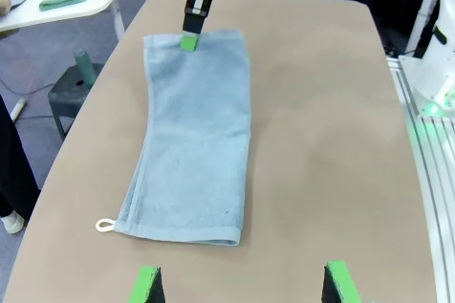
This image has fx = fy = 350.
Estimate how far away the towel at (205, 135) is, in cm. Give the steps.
True size ≈ 17.2 cm
Edge pixels: (146, 131), (250, 139)
Apparent size = √((250 − 146)² + (139 − 131)²) = 104 px
Depth = focal length × true size ÷ apparent size = 350 × 17.2 ÷ 104 = 57.9 cm
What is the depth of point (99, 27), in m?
2.375
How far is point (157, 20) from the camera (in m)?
0.770
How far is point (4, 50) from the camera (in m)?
2.318
